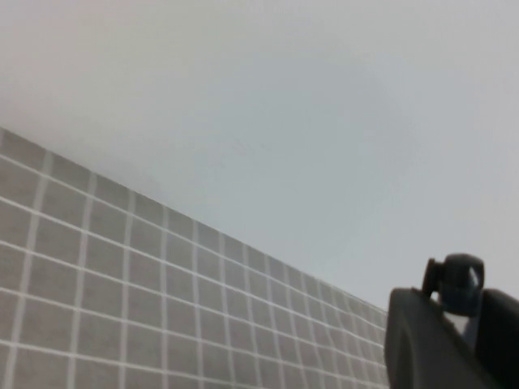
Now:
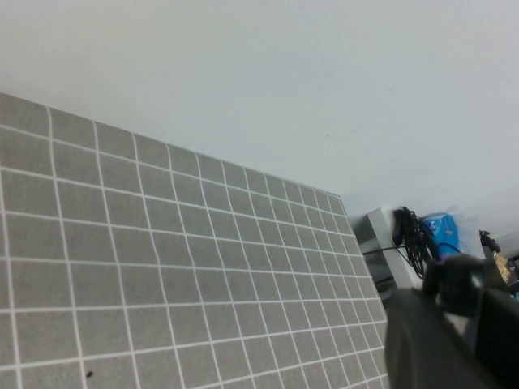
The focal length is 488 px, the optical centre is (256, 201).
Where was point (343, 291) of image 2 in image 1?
out of view
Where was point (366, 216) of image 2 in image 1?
hidden
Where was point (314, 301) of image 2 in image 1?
out of view
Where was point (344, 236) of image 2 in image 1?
hidden
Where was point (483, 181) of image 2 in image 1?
out of view
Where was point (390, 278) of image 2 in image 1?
out of view
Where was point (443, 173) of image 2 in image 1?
hidden
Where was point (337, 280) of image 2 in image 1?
out of view
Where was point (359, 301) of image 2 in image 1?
out of view
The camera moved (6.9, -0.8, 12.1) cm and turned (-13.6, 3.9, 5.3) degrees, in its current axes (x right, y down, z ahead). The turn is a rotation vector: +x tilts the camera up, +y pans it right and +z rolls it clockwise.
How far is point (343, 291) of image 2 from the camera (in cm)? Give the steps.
Same point in image 1: out of view, so can't triangulate
Depth by eye ~ 81.0 cm
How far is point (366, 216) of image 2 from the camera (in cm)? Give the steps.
Same point in image 1: hidden, so can't triangulate
Depth by eye ~ 106.1 cm
